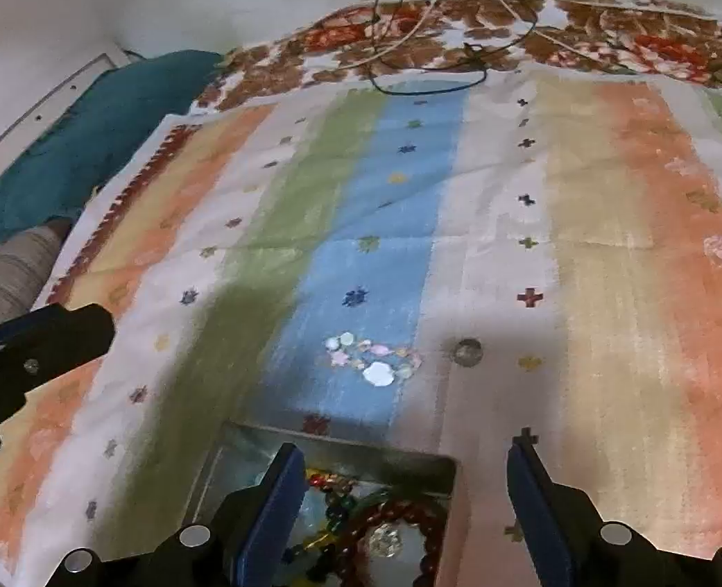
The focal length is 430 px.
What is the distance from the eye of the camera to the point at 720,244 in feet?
0.93

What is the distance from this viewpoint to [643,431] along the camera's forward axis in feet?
0.69

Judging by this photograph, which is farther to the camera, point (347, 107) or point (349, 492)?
point (347, 107)

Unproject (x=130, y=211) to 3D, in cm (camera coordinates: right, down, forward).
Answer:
(-38.1, -14.3, 62.2)

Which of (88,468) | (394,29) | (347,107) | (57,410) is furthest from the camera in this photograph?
(394,29)

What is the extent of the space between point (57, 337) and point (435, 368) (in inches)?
9.22

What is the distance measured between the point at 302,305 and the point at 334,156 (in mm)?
241

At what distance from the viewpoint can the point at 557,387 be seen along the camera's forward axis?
0.818 feet

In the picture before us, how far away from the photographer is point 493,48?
0.65 metres

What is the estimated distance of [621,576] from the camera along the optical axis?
2.07 inches

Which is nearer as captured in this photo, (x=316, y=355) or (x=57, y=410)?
(x=316, y=355)

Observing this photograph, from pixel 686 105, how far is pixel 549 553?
26.09 inches

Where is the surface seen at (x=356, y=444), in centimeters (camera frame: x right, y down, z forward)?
(-0.3, 7.5, 20.3)

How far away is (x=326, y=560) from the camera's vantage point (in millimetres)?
218

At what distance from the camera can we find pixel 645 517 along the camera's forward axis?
17.7 centimetres

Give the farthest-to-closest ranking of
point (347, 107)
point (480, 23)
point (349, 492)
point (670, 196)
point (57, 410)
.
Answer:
point (480, 23) > point (347, 107) > point (57, 410) > point (670, 196) > point (349, 492)

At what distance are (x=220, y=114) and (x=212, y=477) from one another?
2.488 ft

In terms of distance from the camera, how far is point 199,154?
674 mm

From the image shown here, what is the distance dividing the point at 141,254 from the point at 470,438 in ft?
1.54

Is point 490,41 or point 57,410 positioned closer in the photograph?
point 57,410

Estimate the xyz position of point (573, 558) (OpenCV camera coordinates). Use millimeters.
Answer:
(40, 50, 62)

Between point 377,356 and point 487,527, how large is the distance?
0.476 ft

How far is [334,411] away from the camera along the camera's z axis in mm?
288
